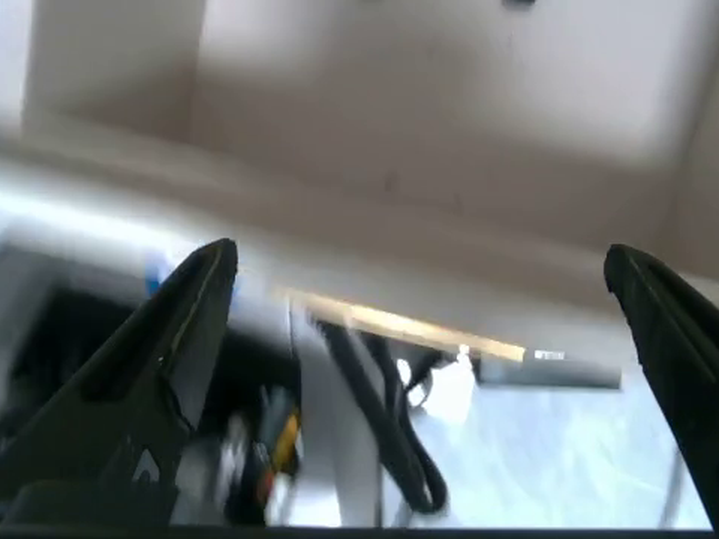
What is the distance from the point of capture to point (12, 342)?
0.434m

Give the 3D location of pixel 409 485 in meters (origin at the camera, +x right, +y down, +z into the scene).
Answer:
(0.053, 0.227, 0.510)

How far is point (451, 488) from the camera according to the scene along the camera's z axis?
708 mm

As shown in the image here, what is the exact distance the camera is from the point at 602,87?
32.4 cm

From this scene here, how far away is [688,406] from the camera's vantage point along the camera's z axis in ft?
0.292

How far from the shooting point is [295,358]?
1.555ft

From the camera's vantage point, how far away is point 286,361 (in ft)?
1.561

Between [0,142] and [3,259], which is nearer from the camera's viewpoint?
[0,142]

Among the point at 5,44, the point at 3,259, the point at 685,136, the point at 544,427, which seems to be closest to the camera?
the point at 5,44

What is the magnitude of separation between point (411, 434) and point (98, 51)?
0.471 metres

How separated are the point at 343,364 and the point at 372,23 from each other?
295 mm

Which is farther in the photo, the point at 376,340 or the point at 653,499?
the point at 653,499

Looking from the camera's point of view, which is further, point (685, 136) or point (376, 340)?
point (376, 340)

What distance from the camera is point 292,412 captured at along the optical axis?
52.8cm

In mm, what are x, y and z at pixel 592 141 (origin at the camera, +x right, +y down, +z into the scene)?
(163, -90, 332)

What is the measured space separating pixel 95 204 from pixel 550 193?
28.2 centimetres

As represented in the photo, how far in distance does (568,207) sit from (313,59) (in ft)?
0.688

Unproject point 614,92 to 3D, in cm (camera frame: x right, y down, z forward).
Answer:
(17.5, -12.2, 32.3)

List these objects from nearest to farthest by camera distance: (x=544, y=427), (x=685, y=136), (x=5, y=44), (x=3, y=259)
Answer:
(x=5, y=44), (x=685, y=136), (x=3, y=259), (x=544, y=427)

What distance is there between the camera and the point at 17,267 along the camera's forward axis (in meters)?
0.441

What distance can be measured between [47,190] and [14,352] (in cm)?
30.9

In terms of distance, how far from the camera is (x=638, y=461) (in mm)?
682

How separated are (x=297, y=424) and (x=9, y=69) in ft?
1.288
